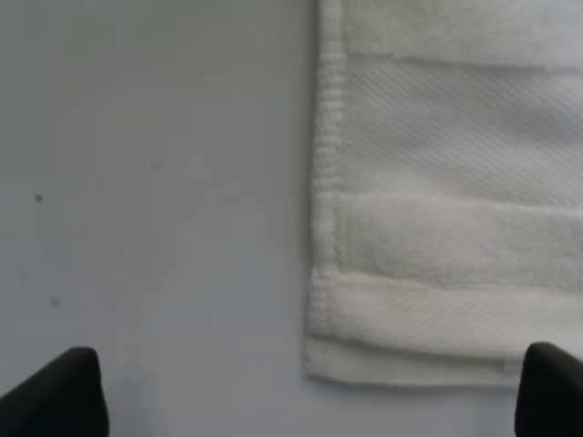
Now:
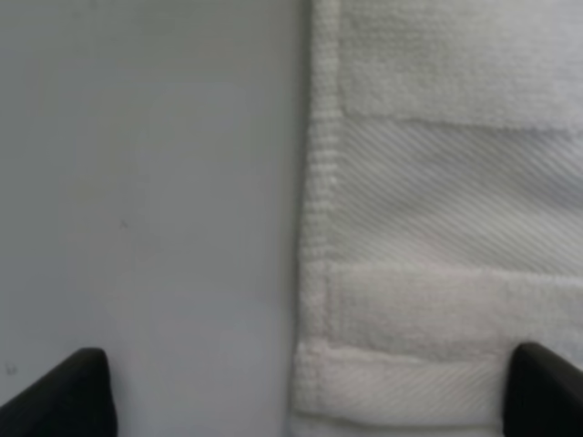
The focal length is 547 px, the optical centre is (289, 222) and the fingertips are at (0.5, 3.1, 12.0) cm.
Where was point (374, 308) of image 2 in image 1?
[378, 233]
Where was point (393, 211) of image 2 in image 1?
[393, 145]
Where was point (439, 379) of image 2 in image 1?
[441, 304]
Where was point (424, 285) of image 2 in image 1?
[424, 213]
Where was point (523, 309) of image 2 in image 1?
[517, 237]
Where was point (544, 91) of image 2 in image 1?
[524, 32]
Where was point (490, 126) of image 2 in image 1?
[477, 64]
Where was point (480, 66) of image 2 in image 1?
[466, 11]
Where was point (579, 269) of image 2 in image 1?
[567, 199]
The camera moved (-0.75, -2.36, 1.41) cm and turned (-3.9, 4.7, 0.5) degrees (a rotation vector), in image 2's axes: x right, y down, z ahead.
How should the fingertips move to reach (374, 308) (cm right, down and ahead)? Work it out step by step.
In image 1: (378, 233)
Lens distortion: small
With the camera's turn undone = (378, 233) rotated by (3.9, -4.7, -0.5) degrees = (332, 195)
Disparity in y = 195 - 308 = -113 px
Pixels from centre = 195 - 222 = -27 px
Depth = (focal length * move down - pixels from centre * move ahead) / disparity = (547 * (-2.36) - (-27) * 1.41) / (-113) = (-1290.92 - (-38.07)) / (-113) = -1252.85 / (-113) = 11.1 cm
Right of the camera = (x - centre x) * depth / focal length = (374 - 289) * 11.1 / 547 = 1.7 cm
Down from the camera = (y - centre y) * depth / focal length = (308 - 222) * 11.1 / 547 = 1.7 cm
Offset = (right, down, depth) - fingertips = (1.7, 1.7, 11.1) - (0.5, 3.1, 12.0) = (1.2, -1.4, -0.9) cm
Between the fingers? maybe
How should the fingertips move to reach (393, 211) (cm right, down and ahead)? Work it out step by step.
In image 1: (393, 145)
Lens distortion: small
With the camera's turn undone = (393, 145) rotated by (3.9, -4.7, -0.5) degrees = (347, 107)
Disparity in y = 107 - 211 = -104 px
Pixels from centre = 107 - 222 = -115 px
Depth = (focal length * move down - pixels from centre * move ahead) / disparity = (547 * (-2.36) - (-115) * 1.41) / (-104) = (-1290.92 - (-162.15)) / (-104) = -1128.77 / (-104) = 10.9 cm
Right of the camera = (x - centre x) * depth / focal length = (393 - 289) * 10.9 / 547 = 2.1 cm
Down from the camera = (y - centre y) * depth / focal length = (211 - 222) * 10.9 / 547 = -0.2 cm
Offset = (right, down, depth) - fingertips = (2.1, -0.2, 10.9) - (0.5, 3.1, 12.0) = (1.6, -3.3, -1.1) cm
Between the fingers? no
